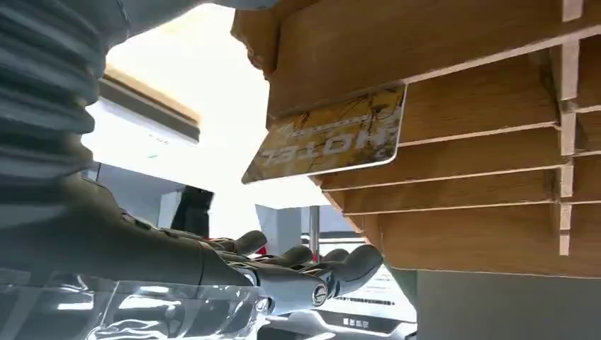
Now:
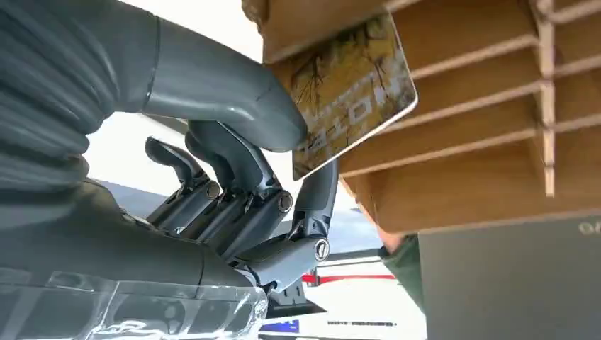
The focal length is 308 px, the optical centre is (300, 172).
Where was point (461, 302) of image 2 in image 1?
[460, 322]
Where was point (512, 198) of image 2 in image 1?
[524, 252]
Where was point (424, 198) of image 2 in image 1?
[432, 237]
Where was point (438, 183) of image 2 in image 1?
[448, 224]
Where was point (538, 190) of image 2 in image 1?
[553, 249]
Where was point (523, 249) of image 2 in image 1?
[529, 276]
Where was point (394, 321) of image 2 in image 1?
[391, 300]
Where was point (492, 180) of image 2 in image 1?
[505, 229]
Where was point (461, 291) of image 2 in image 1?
[461, 312]
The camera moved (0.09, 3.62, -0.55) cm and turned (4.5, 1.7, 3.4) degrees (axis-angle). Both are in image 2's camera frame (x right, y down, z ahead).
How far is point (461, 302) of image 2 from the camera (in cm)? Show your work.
Same point in image 1: (460, 322)
Lens distortion: small
Corrected for the turn = (460, 322) rotated by (-4.5, -1.7, -3.4) degrees = (464, 341)
Disparity in y = 341 − 302 = 39 px
Pixels from centre = 341 − 172 = 169 px
Depth = (focal length × move down − pixels from centre × move ahead) ÷ disparity = (308 × 3.62 − 169 × (-0.55)) ÷ 39 = (1114.96 − (-92.95)) ÷ 39 = 1207.91 ÷ 39 = 31.0 cm
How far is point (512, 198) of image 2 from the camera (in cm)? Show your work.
Same point in image 1: (524, 252)
Lens distortion: small
Corrected for the turn = (524, 252) rotated by (-4.5, -1.7, -3.4) degrees = (520, 263)
Disparity in y = 263 − 198 = 65 px
Pixels from centre = 263 − 172 = 91 px
Depth = (focal length × move down − pixels from centre × move ahead) ÷ disparity = (308 × 3.62 − 91 × (-0.55)) ÷ 65 = (1114.96 − (-50.05)) ÷ 65 = 1165.01 ÷ 65 = 17.9 cm
